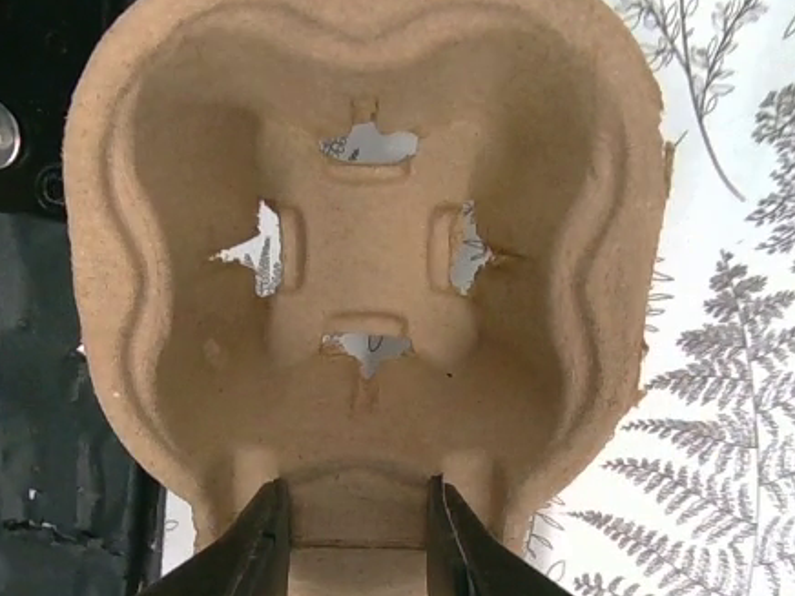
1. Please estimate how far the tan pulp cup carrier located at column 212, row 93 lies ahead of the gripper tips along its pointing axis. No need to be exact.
About 5 cm along the axis.
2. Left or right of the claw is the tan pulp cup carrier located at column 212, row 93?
For the tan pulp cup carrier located at column 212, row 93, it's left.
